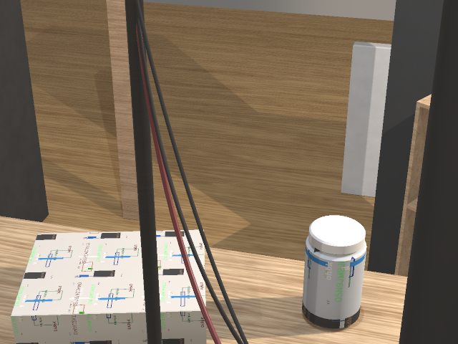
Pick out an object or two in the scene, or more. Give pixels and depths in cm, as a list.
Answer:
- box (106, 290): 87.8 cm

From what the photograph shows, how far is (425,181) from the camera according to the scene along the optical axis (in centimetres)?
43.3

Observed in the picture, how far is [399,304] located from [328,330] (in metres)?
0.107

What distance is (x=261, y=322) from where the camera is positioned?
2.994ft

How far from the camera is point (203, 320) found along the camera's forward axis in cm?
85.4

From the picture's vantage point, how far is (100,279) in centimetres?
89.7

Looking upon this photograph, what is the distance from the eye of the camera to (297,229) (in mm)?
2793

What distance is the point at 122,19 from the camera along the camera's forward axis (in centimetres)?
247.8

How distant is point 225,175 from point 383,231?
97.6 centimetres

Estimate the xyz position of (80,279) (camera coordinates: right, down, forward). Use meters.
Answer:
(-0.175, 0.127, 0.896)

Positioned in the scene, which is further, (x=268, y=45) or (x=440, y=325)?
(x=268, y=45)

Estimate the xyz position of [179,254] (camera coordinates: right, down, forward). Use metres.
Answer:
(-0.062, 0.101, 0.943)

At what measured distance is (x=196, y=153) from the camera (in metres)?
3.326

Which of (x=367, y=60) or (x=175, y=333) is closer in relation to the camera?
(x=175, y=333)

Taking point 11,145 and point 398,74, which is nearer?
point 398,74

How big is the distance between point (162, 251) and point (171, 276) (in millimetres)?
54

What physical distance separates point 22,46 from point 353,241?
1942 mm

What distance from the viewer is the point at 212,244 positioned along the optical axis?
2.711 meters
